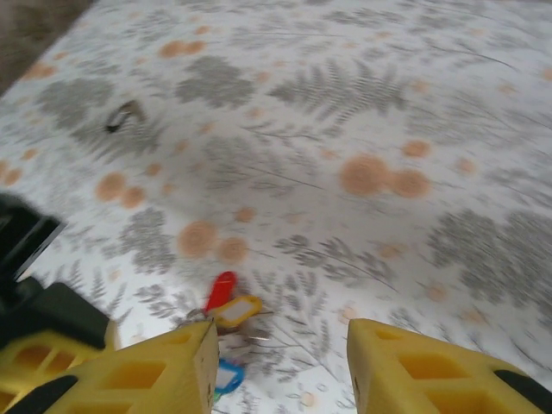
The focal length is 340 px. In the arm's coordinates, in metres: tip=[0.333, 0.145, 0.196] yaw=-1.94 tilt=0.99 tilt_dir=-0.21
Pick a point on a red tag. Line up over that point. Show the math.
Red tag: pixel (221, 292)
Going straight down, the gripper lands at: (342, 377)
Offset right in the image: about -0.092 m
Offset up in the image: about 0.066 m
Image right, in the arm's axes = (cos(yaw), sin(yaw)) = (cos(-1.94), sin(-1.94)) = (-0.361, -0.933)
Image up, in the arm's axes = (-sin(yaw), cos(yaw)) = (0.933, -0.361)
Move = offset right * image right + offset up * image up = -0.092 * (-0.361, -0.933) + 0.066 * (0.933, -0.361) = (0.095, 0.062) m
New position = tip + move = (0.333, 0.145) + (0.095, 0.062) = (0.428, 0.207) m
Length of the move = sqrt(0.095^2 + 0.062^2) = 0.113 m
Lined up before moving (within 0.02 m)? 0.113 >= 0.02, so no
